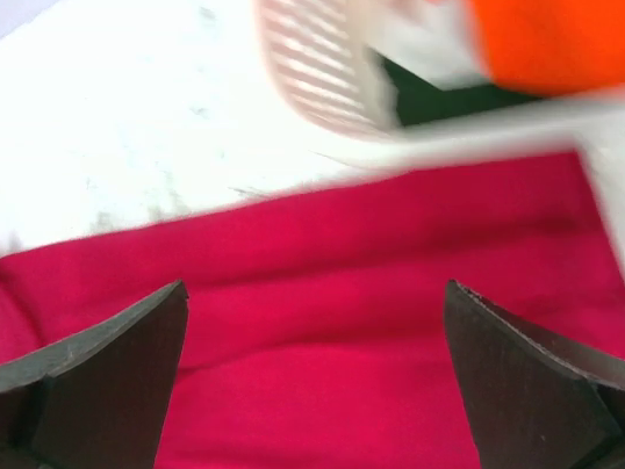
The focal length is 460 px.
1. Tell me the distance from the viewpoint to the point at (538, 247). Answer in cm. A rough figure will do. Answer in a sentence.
The depth is 21 cm.
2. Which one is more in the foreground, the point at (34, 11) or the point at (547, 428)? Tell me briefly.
Going with the point at (547, 428).
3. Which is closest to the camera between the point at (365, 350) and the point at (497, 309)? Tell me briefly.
The point at (497, 309), I think.
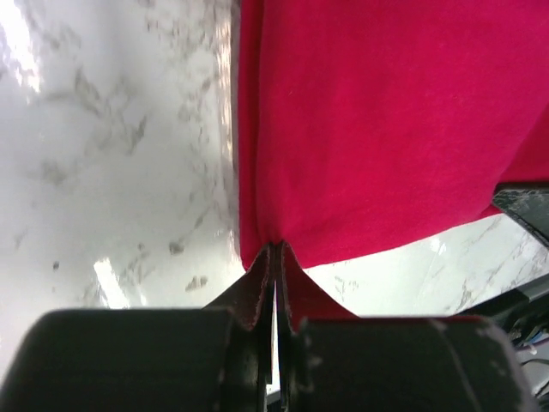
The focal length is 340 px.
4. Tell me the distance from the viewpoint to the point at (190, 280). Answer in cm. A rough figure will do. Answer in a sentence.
The depth is 16 cm.
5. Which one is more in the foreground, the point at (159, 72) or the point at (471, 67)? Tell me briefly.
Going with the point at (159, 72).
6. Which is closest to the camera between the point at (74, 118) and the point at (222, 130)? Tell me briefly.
The point at (74, 118), I think.
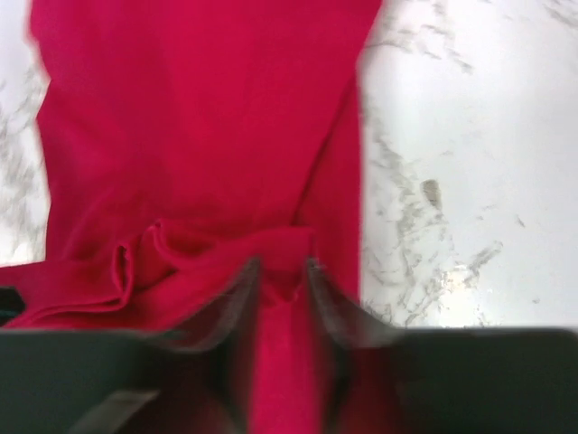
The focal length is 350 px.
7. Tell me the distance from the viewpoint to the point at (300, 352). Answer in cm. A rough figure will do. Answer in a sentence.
The depth is 17 cm.
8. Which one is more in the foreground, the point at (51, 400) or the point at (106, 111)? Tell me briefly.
Going with the point at (51, 400).
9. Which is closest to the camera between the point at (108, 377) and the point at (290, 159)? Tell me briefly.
The point at (108, 377), I think.
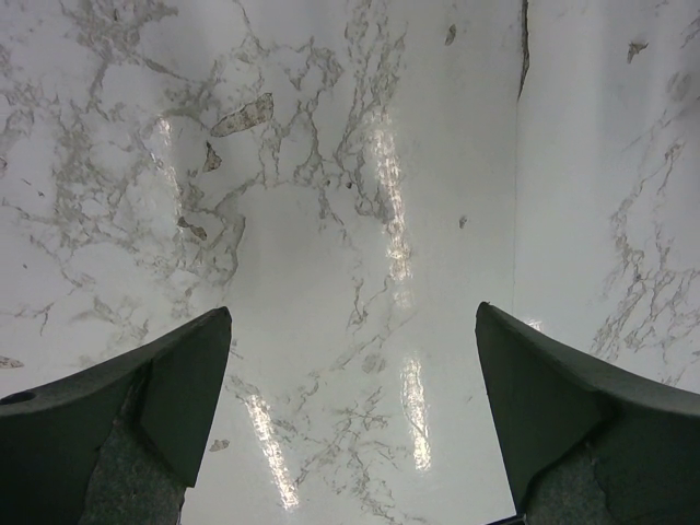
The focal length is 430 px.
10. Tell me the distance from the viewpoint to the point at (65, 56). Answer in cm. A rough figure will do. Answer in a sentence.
The depth is 14 cm.
